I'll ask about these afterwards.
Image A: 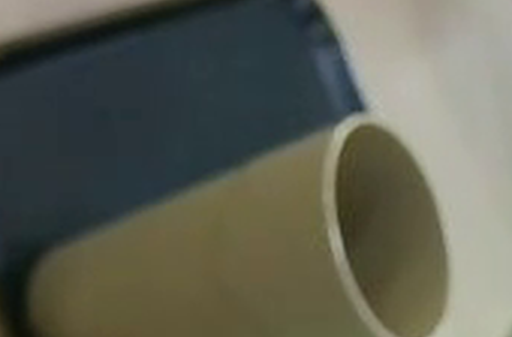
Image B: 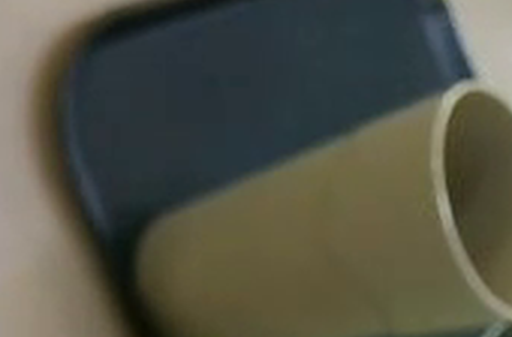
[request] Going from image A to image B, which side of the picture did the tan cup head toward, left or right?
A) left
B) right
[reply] B)
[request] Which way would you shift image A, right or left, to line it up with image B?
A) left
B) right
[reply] B)
